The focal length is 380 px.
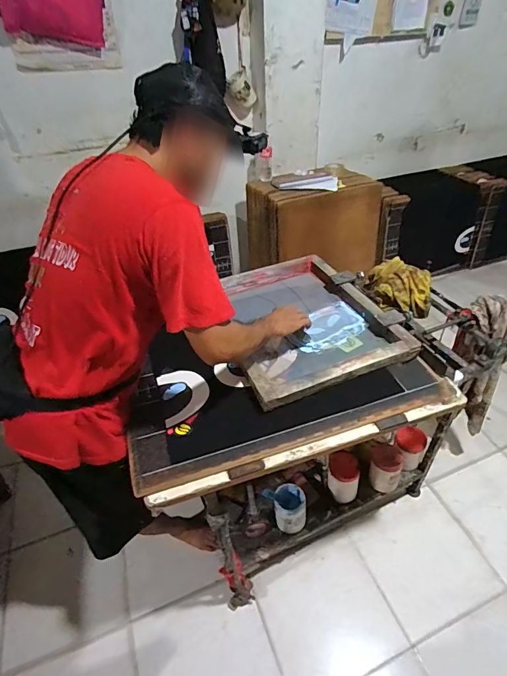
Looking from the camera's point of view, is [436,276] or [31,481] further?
[436,276]

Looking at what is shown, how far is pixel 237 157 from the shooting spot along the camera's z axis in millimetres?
2074

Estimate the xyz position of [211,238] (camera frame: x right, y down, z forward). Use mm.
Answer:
(-250, -593, 2272)

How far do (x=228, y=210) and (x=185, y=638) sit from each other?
209.7cm

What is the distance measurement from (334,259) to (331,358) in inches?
44.94

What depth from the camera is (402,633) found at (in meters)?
1.21

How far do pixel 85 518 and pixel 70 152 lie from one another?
176.1cm

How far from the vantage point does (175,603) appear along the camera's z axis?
1312 millimetres

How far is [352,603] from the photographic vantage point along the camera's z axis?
4.228 ft

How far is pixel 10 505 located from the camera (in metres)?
1.55

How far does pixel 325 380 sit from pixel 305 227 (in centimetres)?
119.9

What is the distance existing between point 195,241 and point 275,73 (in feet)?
5.54

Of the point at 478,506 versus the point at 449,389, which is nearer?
the point at 449,389

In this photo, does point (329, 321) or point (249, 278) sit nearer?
point (329, 321)

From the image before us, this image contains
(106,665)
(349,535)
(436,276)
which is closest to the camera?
(106,665)

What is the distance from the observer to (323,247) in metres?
2.03

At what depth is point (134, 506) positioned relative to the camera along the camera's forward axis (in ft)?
3.59

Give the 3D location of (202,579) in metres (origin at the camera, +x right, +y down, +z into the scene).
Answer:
(-0.181, 0.856, 1.347)

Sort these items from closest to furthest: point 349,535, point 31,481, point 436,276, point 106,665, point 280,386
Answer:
1. point 280,386
2. point 106,665
3. point 349,535
4. point 31,481
5. point 436,276

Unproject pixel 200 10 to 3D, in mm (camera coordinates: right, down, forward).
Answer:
(-242, -1492, 1732)

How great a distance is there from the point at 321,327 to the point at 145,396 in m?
0.56

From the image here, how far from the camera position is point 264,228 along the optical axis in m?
2.14

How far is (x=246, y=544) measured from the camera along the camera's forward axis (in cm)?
126.4
